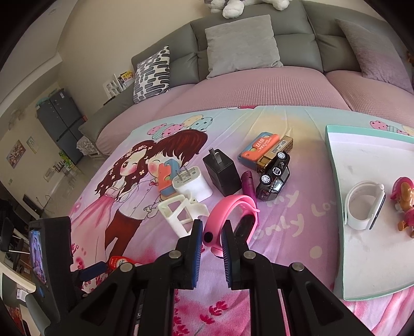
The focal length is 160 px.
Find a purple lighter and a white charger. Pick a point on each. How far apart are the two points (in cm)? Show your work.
Purple lighter: pixel (248, 183), depth ≈ 19.9 cm
White charger: pixel (191, 183), depth ≈ 20.4 cm
Gap in the image plane ≈ 7.3 cm
Depth gap = 20.4 − 19.9 = 0.5 cm
Distance = √(gap in the image plane² + depth gap²) = √(7.3² + 0.5²) = 7.3 cm
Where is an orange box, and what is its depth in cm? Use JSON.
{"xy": [258, 148], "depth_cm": 22.2}
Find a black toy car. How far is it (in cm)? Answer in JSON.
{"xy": [274, 176], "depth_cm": 17.5}
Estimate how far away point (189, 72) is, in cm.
90.2
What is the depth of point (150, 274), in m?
0.065
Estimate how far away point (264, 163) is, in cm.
19.4
